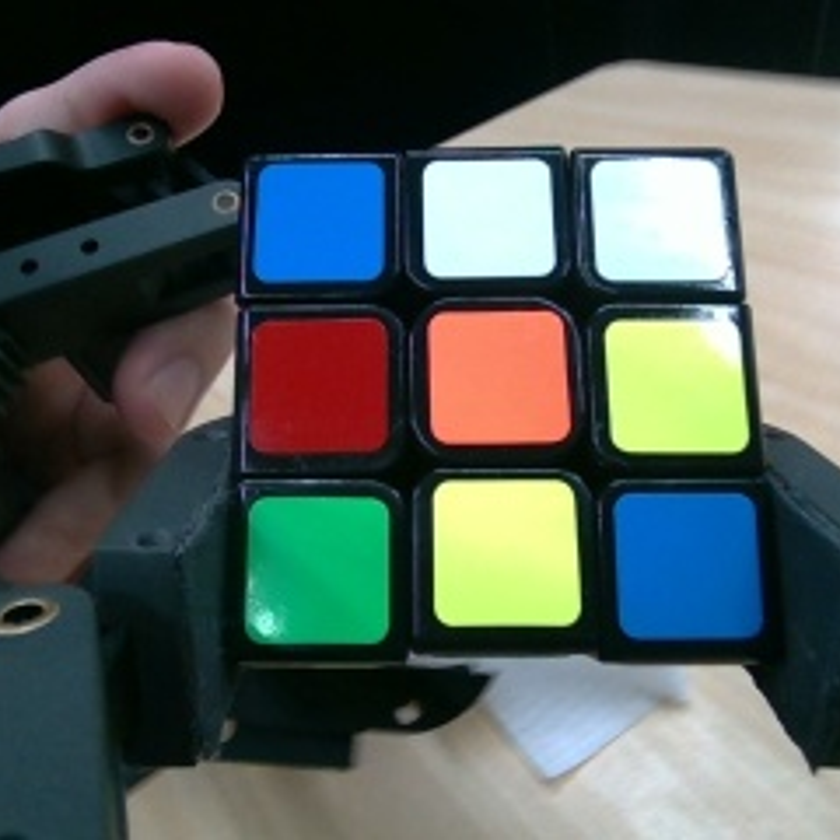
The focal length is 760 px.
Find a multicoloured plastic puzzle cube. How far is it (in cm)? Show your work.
Pixel: (498, 470)
Edge pixels: (239, 404), (754, 404)
Apparent size = 754 - 239 = 515 px
True size ~ 5.7 cm
Distance from the camera = focal length * true size / apparent size = 760 * 5.7 / 515 = 8.4 cm
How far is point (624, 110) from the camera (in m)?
0.52
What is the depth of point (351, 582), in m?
0.08
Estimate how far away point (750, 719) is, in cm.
18.6
